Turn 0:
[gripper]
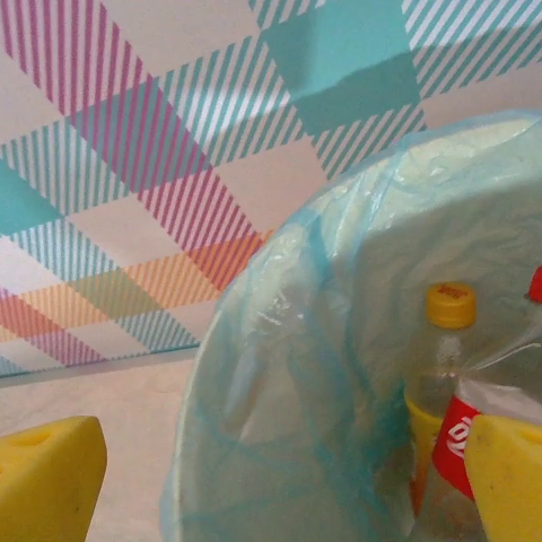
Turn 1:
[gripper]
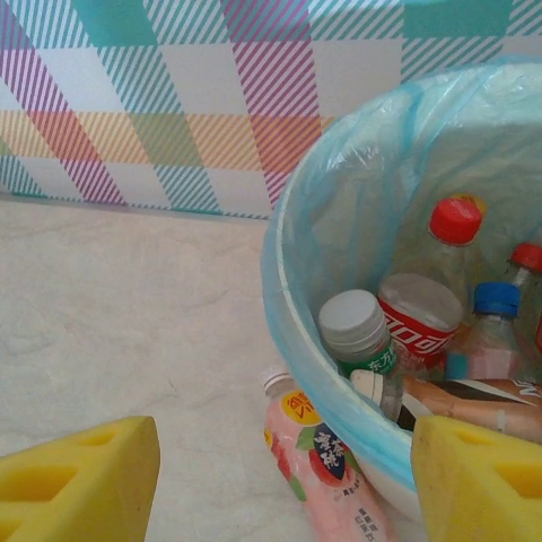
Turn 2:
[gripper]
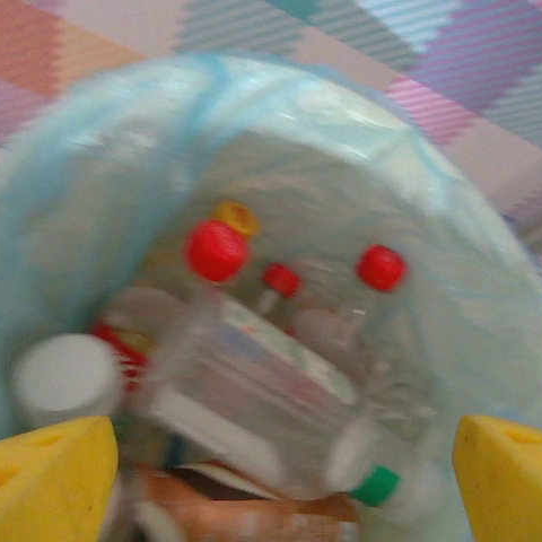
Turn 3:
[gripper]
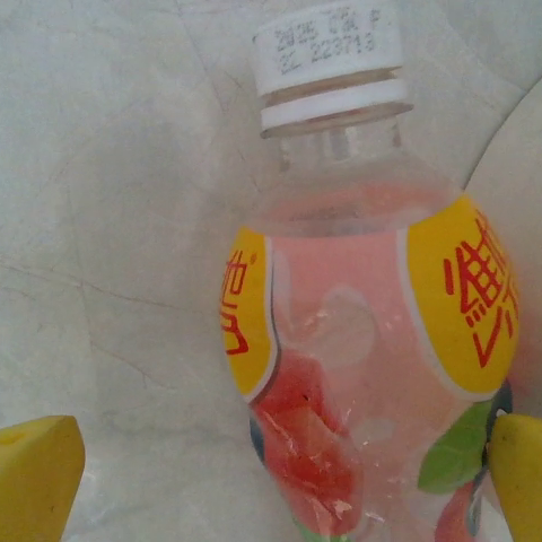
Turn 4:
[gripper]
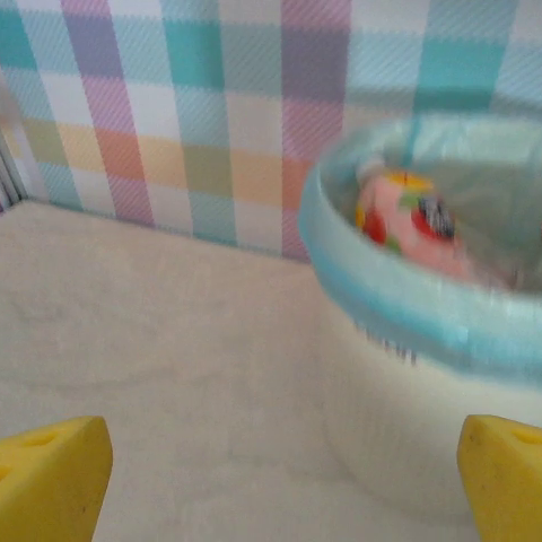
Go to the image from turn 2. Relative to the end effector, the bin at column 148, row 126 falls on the left.
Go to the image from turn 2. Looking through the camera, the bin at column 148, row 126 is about 19.4cm away.
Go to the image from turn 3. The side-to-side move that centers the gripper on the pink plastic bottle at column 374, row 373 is 1.6cm to the right.
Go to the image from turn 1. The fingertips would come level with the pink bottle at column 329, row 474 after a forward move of 19.9cm.
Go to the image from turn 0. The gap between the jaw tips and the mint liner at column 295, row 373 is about 13.6cm.
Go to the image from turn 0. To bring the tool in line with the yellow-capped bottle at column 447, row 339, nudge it right.
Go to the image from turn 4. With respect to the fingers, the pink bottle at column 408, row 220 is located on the right.
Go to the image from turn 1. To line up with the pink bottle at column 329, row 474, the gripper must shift right.
